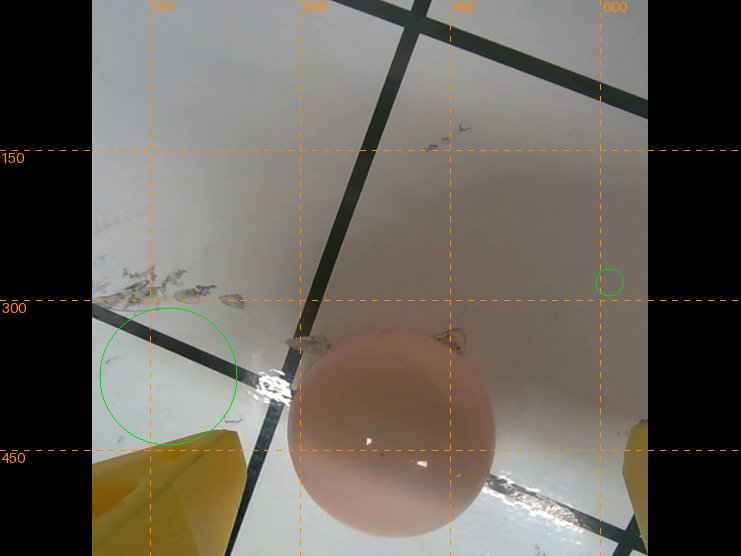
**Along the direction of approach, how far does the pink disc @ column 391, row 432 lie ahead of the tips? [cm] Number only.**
1.1

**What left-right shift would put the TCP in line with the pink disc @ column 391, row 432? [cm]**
0.9 to the left

